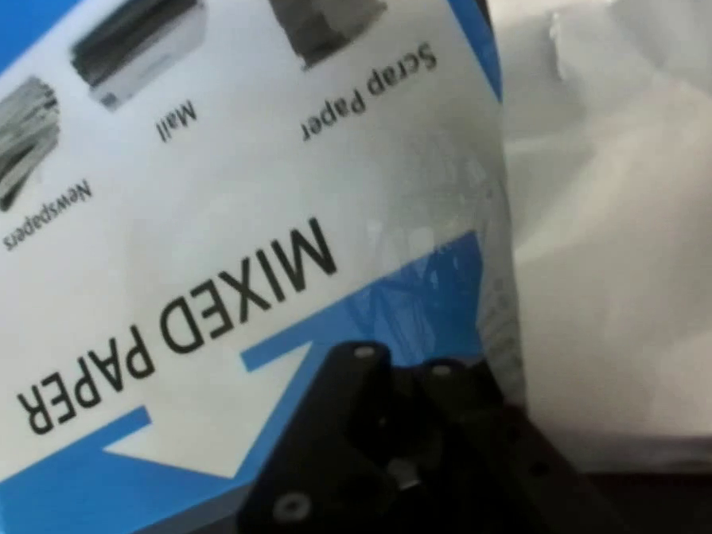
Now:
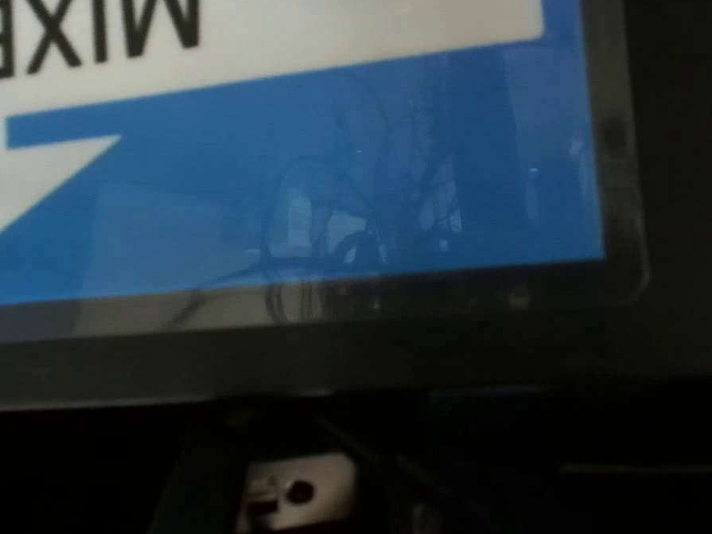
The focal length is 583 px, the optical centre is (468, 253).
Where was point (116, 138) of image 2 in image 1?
[309, 344]
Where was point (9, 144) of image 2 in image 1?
[249, 369]
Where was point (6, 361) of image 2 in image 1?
hidden
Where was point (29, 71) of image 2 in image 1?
[241, 321]
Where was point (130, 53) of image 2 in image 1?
[297, 289]
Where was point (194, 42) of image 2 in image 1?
[333, 269]
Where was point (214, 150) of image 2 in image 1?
[371, 330]
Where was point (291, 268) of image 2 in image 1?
hidden
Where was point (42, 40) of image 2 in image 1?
[241, 299]
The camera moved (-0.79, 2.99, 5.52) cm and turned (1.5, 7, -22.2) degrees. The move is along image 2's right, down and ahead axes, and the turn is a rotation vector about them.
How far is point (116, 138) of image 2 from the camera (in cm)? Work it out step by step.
In image 1: (309, 344)
Lens distortion: small
Without the rotation = (309, 344) rotated by (-1.5, -7, 22.2) degrees = (203, 280)
Parallax in y = 280 - 138 = 142 px
Pixels from centre = 280 - 253 = 27 px
Depth = (focal length * move down - pixels from centre * move ahead) / parallax = (583 * 2.99 - 27 * 5.52) / 142 = (1743.17 - 149.04) / 142 = 1594.13 / 142 = 11.2 cm
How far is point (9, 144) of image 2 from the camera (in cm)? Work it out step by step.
In image 1: (249, 369)
Lens distortion: small
Without the rotation = (249, 369) rotated by (-1.5, -7, 22.2) degrees = (131, 280)
Parallax in y = 280 - 144 = 136 px
Pixels from centre = 280 - 253 = 27 px
Depth = (focal length * move down - pixels from centre * move ahead) / parallax = (583 * 2.99 - 27 * 5.52) / 136 = (1743.17 - 149.04) / 136 = 1594.13 / 136 = 11.7 cm
